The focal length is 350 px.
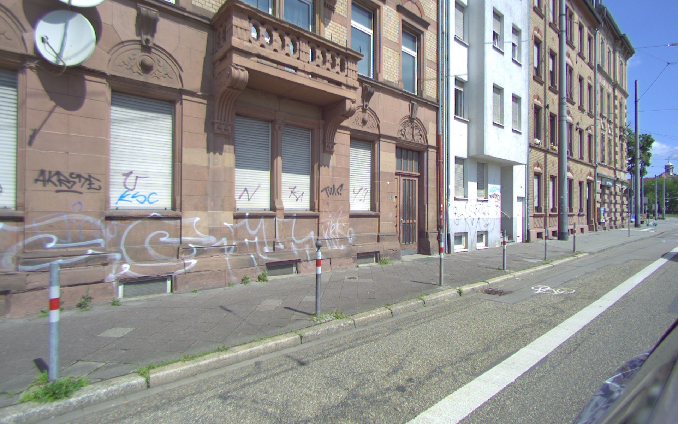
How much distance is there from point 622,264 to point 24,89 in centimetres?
1417

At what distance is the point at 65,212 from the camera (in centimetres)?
522

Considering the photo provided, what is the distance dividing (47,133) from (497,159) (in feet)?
47.0

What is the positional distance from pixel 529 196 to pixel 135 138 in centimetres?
1659

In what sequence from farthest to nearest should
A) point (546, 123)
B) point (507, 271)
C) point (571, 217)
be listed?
point (571, 217) → point (546, 123) → point (507, 271)

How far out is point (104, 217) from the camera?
5531 mm

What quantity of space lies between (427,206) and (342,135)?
4144 mm

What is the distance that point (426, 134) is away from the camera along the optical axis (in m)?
11.3

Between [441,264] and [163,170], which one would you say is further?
[441,264]

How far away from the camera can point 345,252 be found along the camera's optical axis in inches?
344

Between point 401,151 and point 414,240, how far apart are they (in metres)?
2.77

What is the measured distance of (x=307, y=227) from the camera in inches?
322

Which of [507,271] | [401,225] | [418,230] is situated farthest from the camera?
[401,225]

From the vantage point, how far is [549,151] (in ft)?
60.7

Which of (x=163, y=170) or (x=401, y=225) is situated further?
(x=401, y=225)

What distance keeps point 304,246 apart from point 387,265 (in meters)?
2.37

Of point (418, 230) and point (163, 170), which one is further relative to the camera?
point (418, 230)

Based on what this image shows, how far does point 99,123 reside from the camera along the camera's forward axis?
5.48m

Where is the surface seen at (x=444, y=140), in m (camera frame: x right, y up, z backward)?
(3.75, 2.21, -11.95)

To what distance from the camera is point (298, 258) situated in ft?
25.7

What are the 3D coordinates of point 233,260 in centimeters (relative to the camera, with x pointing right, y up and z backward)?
(-196, -98, -679)

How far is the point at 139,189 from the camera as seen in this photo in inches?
240

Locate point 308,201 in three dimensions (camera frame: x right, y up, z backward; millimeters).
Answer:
(-623, 161, -8484)
